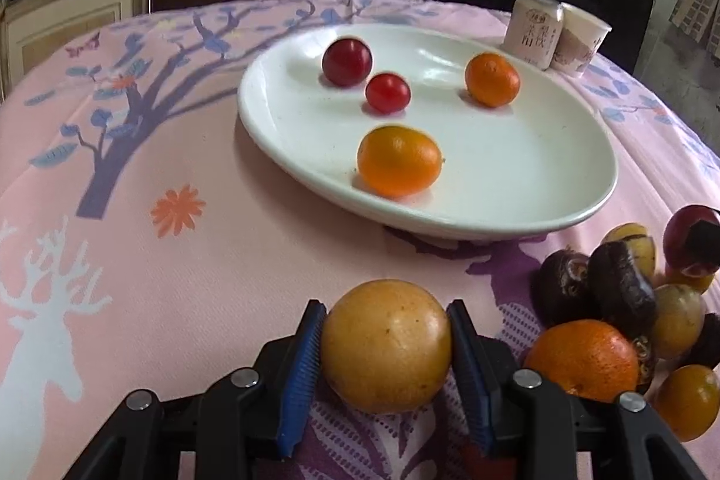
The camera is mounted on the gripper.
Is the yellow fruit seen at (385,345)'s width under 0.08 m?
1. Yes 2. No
1.
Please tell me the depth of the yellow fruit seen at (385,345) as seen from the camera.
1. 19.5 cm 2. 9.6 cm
2.
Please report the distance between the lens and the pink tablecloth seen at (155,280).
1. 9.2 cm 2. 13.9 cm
2.
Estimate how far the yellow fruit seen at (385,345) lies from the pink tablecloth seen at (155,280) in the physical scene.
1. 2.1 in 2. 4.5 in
2.
